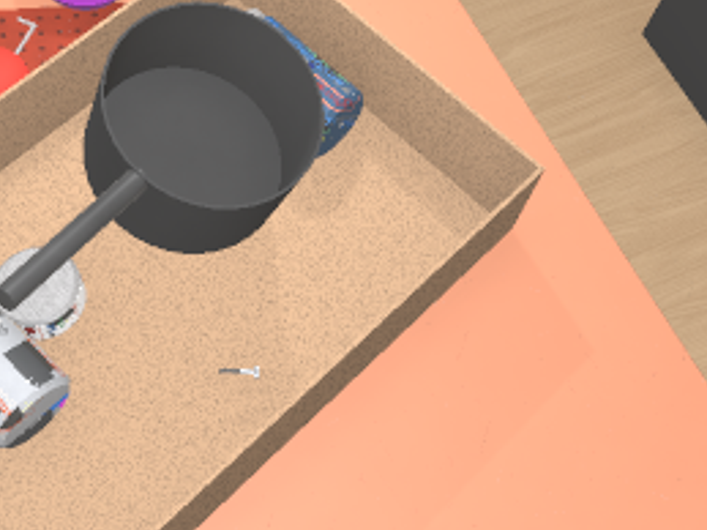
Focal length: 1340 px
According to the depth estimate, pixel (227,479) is 1.14 m from the camera.
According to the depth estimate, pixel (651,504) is 1.27 m from the camera.
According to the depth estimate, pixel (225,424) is 1.23 m from the camera.
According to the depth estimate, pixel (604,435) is 1.30 m from the camera.
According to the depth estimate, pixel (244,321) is 1.28 m from the camera.
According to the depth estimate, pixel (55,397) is 1.17 m from the camera.
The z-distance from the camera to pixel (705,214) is 2.18 m.
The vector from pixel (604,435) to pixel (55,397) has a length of 0.51 m.
